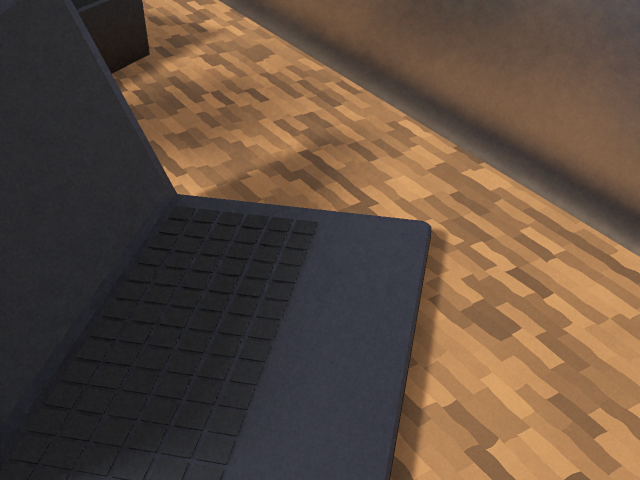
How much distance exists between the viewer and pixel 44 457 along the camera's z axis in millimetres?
409

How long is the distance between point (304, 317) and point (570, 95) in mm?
282

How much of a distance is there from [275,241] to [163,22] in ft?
1.660

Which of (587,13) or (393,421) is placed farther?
(587,13)

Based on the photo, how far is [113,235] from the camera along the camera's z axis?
0.534m

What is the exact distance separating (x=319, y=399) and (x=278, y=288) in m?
0.101

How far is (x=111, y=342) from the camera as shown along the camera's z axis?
18.87 inches

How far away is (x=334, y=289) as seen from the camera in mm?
519

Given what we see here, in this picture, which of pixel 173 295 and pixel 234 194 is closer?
pixel 173 295

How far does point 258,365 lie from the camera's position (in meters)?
0.461

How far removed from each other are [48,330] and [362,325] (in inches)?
7.36

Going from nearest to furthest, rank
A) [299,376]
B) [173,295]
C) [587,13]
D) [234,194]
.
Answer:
[299,376], [173,295], [587,13], [234,194]

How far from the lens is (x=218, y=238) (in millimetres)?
566

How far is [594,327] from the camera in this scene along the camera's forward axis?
505 mm

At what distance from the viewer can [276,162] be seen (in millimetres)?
681

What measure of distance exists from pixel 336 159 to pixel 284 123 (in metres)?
0.084

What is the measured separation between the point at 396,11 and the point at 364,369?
1.395 ft

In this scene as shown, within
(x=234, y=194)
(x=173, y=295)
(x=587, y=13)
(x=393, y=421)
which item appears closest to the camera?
(x=393, y=421)

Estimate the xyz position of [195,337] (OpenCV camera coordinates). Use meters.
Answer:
(-0.076, 0.059, 0.481)

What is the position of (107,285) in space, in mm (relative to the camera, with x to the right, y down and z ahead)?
(-140, 30, 519)

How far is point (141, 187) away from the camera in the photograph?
0.576 meters

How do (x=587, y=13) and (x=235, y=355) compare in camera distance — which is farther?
(x=587, y=13)

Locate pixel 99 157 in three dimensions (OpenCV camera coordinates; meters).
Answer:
(-0.150, -0.056, 0.537)
